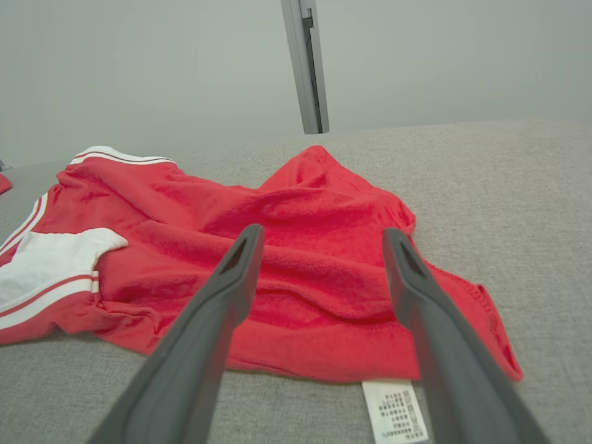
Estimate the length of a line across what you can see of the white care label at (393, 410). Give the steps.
True size ≈ 2.5 cm
Edges: (369, 417), (418, 405)
Size in pixels = √((418 − 369)² + (417 − 405)²) = 50 px
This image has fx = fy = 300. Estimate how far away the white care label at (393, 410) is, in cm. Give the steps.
Depth = focal length × true size ÷ size in pixels = 300 × 2.5 ÷ 50 = 15.0 cm
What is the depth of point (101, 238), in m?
0.23
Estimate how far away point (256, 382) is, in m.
0.16
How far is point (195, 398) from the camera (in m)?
0.06
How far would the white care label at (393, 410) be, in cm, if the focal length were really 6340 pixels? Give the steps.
Depth = focal length × true size ÷ size in pixels = 6340 × 2.5 ÷ 50 = 317.0 cm
